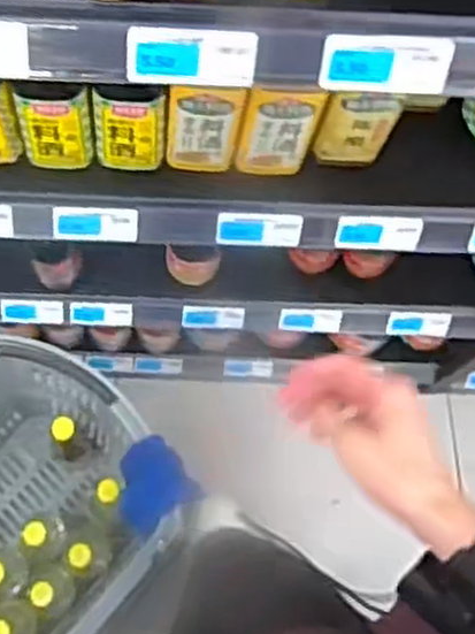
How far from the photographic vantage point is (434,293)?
1.195m

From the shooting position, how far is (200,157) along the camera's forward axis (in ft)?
2.455

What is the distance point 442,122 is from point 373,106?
6.15 inches

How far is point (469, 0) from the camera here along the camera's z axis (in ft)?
2.614

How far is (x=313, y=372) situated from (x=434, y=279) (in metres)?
0.598

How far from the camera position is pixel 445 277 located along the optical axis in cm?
117.4

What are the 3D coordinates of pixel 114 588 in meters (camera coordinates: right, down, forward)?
(-0.158, 0.334, 1.111)

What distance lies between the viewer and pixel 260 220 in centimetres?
80.5

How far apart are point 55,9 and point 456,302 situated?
0.834m

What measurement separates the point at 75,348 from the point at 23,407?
0.443 ft

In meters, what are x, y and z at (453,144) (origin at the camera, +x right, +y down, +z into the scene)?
(0.216, -0.174, 0.825)

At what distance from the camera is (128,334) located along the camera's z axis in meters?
1.418

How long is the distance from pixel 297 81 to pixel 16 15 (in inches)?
9.30

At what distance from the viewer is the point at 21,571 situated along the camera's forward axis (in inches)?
52.22

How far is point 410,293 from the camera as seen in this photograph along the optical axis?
1.199 meters

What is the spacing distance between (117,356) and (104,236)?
0.657m

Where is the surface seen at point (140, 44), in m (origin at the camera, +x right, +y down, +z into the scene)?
(-0.061, -0.172, 0.497)

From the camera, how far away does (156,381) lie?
1.501 metres
